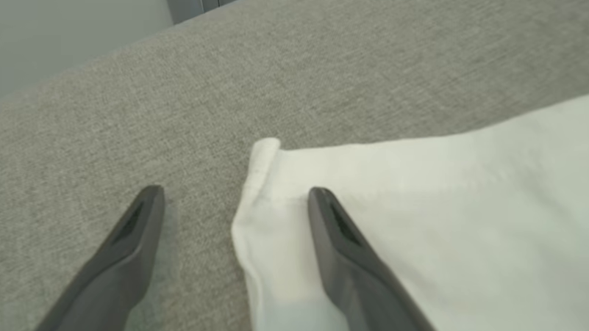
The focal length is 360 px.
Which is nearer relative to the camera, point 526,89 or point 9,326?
point 9,326

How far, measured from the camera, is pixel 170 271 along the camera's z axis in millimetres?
91

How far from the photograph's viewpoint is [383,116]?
4.81 inches

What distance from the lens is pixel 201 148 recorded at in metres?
0.11

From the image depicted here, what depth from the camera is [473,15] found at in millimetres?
152

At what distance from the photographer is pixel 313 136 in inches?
4.60

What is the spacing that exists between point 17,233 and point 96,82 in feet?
0.23

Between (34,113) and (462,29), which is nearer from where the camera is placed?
(34,113)

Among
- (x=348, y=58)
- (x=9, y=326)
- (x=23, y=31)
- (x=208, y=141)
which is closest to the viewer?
(x=9, y=326)

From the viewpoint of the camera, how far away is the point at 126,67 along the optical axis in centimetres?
14.2

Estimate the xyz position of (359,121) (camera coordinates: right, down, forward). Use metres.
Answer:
(0.020, -0.014, 0.121)

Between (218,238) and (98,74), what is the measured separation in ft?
0.31

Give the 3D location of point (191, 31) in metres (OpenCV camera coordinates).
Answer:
(-0.045, -0.060, 0.155)

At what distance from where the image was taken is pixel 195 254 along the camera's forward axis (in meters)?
0.09

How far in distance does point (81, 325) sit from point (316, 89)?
101 mm

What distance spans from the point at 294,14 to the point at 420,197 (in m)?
0.10

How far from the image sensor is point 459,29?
14.7 cm

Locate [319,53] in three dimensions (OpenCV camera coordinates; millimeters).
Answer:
(9, -43, 141)

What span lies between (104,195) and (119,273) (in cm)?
4.3

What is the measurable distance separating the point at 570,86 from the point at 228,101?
11.1 centimetres

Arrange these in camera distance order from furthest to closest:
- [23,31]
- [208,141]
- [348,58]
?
[23,31]
[348,58]
[208,141]

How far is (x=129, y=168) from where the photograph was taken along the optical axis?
0.358ft

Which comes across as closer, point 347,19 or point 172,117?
point 172,117
